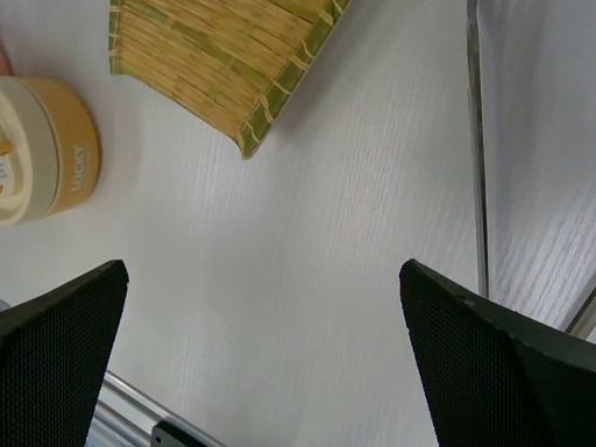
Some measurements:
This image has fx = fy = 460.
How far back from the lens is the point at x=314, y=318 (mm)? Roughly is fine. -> About 317 mm
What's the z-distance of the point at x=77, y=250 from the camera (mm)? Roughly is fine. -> About 414 mm
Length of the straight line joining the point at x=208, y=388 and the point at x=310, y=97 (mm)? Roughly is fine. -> About 254 mm
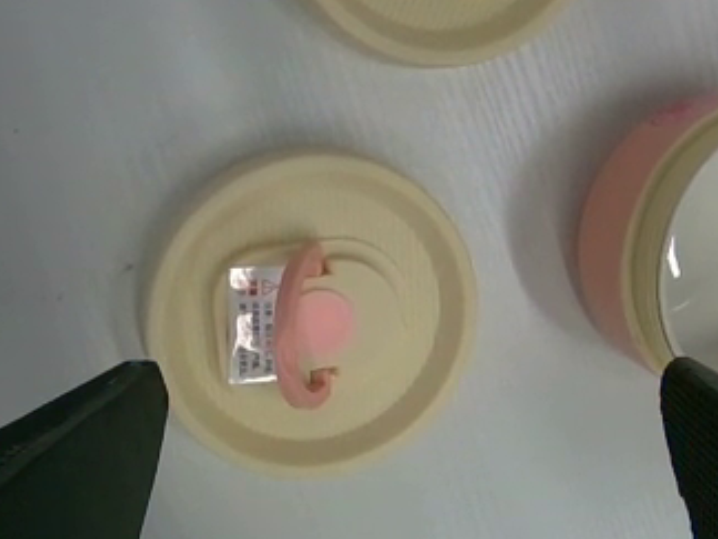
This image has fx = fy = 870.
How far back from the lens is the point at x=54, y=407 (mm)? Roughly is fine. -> About 120 mm
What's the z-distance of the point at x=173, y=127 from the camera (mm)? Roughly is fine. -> About 284 mm
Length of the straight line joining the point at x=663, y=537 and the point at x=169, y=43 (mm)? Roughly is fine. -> About 294 mm
